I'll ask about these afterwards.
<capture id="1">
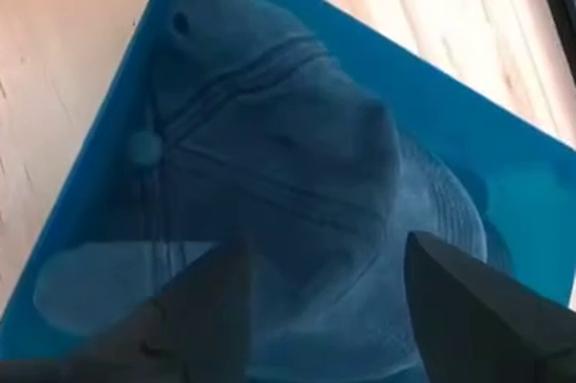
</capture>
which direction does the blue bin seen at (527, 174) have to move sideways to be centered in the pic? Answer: left
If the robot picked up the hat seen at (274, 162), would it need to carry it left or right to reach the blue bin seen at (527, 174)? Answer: right
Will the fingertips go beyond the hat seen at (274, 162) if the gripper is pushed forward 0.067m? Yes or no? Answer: No.
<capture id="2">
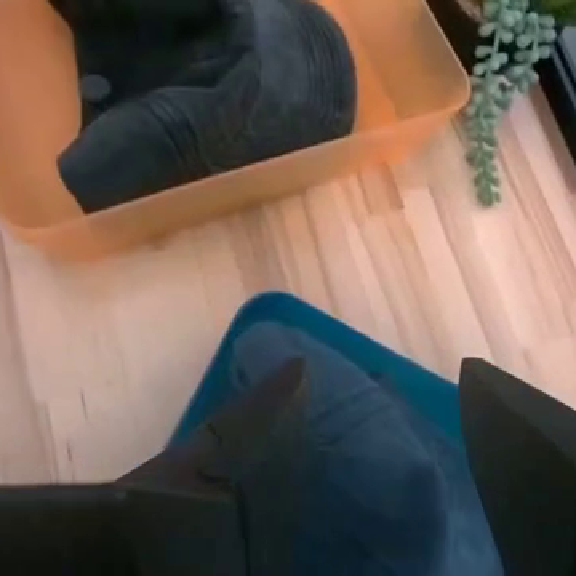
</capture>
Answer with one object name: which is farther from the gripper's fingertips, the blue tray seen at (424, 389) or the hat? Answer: hat
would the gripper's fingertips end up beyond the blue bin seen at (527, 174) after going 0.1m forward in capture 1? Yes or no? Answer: No.
